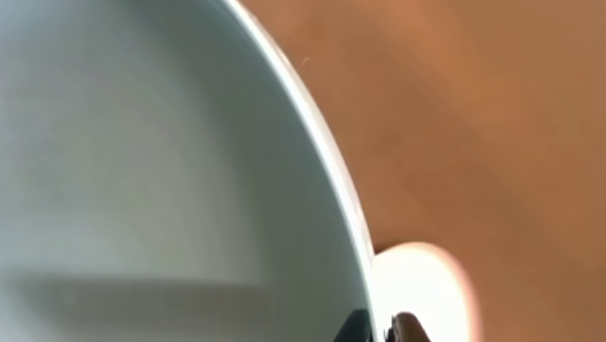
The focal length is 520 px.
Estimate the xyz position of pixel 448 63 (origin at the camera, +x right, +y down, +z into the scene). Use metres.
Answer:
(0.143, -0.105, 0.493)

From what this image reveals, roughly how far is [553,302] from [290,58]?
0.458 meters

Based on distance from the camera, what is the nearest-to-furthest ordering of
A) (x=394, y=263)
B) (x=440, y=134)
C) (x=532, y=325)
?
(x=394, y=263) < (x=440, y=134) < (x=532, y=325)

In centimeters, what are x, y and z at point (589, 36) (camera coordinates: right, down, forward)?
(27.5, -13.0, 46.4)

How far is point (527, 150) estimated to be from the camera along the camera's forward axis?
0.584m

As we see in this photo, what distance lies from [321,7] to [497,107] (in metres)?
0.256

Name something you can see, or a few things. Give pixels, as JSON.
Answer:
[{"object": "pale blue plate", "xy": [81, 183]}]

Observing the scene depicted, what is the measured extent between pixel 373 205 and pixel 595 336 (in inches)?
18.89

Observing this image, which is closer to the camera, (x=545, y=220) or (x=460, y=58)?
(x=460, y=58)

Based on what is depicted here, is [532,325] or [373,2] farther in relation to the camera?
[532,325]

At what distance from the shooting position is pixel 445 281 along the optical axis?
0.440 m

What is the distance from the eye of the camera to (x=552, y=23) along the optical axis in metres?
0.469

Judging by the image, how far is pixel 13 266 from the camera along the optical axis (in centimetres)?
14.8

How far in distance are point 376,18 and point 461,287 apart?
0.245m

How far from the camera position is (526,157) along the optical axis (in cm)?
58.0

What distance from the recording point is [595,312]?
685mm

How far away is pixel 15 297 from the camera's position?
0.148 meters

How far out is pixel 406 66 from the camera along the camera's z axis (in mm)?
452
